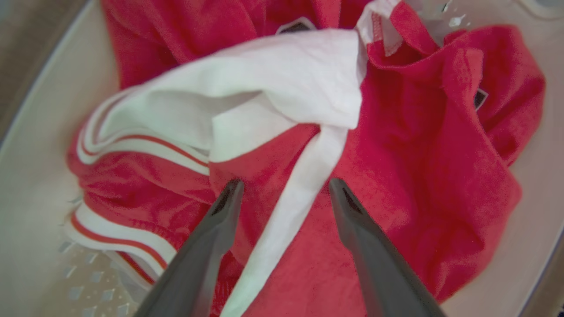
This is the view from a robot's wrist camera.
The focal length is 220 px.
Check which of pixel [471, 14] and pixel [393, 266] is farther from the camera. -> It's pixel [471, 14].
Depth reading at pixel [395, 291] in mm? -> 57 millimeters.
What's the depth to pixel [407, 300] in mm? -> 54 millimeters, roughly.
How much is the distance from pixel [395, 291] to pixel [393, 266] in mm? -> Close to 7 millimeters.
